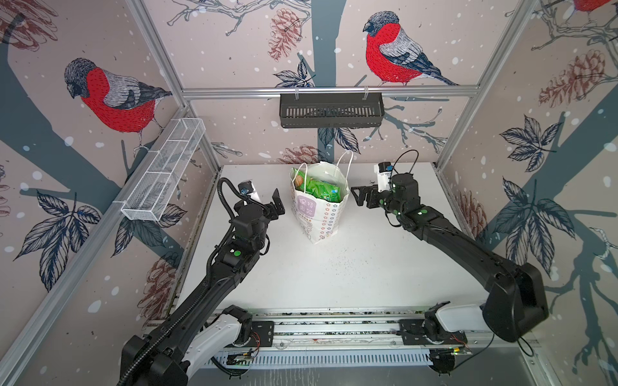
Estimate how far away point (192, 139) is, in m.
0.833
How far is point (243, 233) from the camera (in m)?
0.549
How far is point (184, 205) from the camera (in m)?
0.995
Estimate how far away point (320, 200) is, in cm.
77.7
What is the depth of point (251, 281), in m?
0.870
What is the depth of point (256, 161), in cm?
124.8
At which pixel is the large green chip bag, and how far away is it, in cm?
(302, 182), 84.5 cm
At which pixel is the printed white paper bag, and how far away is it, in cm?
(319, 200), 77.8 cm
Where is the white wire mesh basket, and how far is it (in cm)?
(149, 199), 70.9 cm
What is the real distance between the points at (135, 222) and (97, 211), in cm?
13.7
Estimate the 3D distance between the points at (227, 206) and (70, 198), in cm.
37.5
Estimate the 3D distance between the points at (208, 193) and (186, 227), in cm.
22.5
